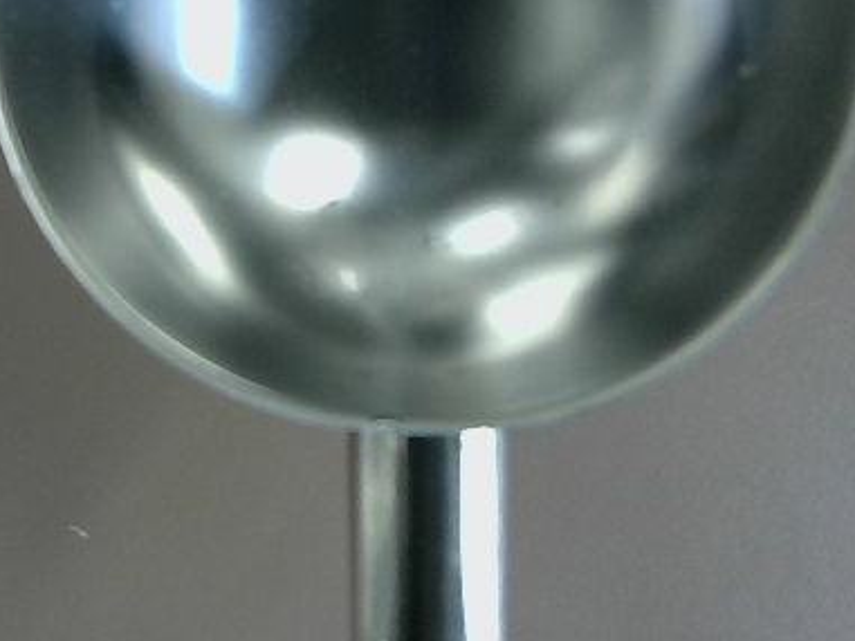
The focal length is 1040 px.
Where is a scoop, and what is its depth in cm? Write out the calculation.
Location: (429, 16)
Opposite edges: (34, 212), (815, 212)
Size in pixels = 815 - 34 = 781 px
Actual size ~ 8.9 cm
Distance from the camera = focal length * actual size / size in pixels = 1040 * 8.9 / 781 = 11.9 cm
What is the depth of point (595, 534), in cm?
29.5
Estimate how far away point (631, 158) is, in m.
0.116
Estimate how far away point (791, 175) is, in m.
0.116
